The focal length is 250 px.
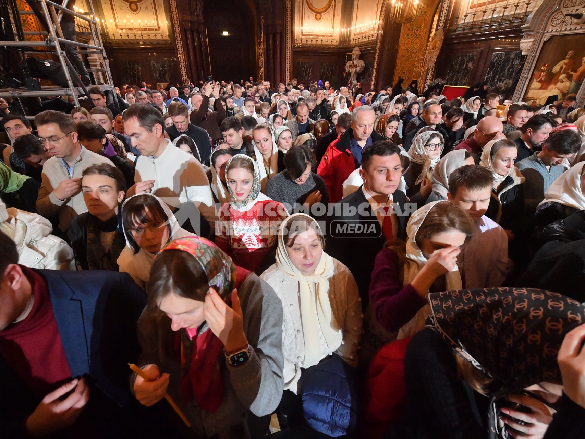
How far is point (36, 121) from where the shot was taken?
2225 millimetres

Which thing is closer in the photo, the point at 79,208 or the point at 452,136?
the point at 79,208

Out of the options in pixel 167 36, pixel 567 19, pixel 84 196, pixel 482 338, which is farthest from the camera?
pixel 167 36

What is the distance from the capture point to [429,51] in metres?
12.2

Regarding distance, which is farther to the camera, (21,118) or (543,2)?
(543,2)

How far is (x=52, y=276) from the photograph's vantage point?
1.13m

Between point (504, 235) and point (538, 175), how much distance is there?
1.61 metres

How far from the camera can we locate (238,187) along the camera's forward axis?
2330 millimetres

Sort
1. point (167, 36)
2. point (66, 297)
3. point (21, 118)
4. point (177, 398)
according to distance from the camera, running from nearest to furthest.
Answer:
point (66, 297) → point (177, 398) → point (21, 118) → point (167, 36)

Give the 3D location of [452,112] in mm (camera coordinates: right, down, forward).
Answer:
(3006, -2016, 4850)

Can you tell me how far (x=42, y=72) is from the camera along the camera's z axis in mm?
3813

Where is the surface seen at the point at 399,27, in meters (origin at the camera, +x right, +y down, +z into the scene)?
(5.78, -10.48, 13.97)

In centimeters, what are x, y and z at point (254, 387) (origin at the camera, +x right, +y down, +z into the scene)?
(-19, 80, 121)

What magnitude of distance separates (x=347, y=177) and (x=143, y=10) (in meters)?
19.2

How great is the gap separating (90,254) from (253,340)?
1.59 m

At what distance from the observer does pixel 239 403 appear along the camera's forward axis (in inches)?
56.1

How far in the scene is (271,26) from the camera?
1690 cm

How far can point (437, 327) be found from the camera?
1057 mm

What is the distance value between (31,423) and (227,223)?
5.74 ft

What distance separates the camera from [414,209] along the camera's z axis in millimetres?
2561

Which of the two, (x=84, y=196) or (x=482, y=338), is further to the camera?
(x=84, y=196)

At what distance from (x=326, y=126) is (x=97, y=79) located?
7.15m

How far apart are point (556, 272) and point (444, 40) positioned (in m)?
14.0
